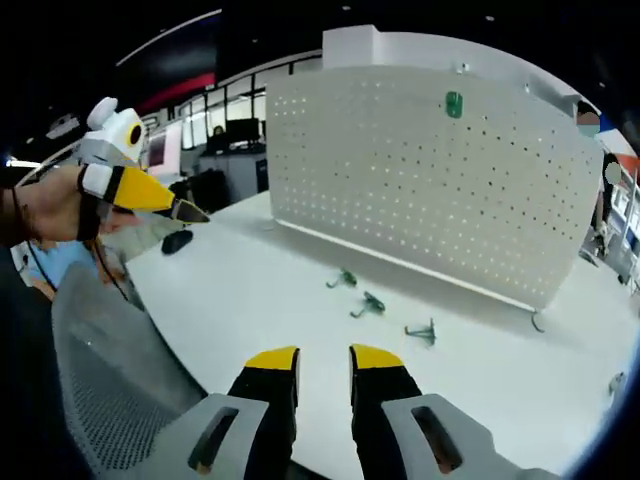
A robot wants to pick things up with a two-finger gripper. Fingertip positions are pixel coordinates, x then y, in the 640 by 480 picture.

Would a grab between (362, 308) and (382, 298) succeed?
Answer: Yes

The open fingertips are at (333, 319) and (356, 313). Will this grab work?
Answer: No

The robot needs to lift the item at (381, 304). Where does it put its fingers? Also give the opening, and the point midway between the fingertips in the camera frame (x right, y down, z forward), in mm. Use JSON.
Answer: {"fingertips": [[363, 312], [382, 294]], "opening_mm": 51, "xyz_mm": [78, 87, 318]}

